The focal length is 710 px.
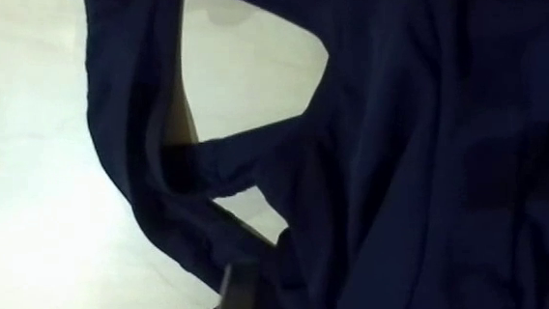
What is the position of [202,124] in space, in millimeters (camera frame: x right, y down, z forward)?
(-32, -13, 321)

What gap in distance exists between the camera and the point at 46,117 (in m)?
0.34

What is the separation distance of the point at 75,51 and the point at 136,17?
0.04 m

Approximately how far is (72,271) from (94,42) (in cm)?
11.0

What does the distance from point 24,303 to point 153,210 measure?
0.09 meters

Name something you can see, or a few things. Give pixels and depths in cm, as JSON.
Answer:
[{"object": "dark navy garment", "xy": [468, 91], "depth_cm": 23.2}]

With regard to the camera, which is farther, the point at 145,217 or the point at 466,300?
the point at 145,217

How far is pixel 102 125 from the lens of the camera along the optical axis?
0.31 m

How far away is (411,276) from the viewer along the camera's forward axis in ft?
0.80

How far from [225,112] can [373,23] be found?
0.09 metres

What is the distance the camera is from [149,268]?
0.33 metres

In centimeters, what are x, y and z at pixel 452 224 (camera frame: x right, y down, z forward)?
(6.1, 2.4, 23.9)

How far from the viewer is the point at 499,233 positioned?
0.24 m

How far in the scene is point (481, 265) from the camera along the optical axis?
0.25 meters

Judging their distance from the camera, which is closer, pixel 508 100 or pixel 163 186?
pixel 508 100

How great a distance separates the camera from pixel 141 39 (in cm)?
30.9

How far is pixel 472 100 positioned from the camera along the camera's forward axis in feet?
0.76

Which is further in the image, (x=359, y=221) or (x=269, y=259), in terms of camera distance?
(x=269, y=259)
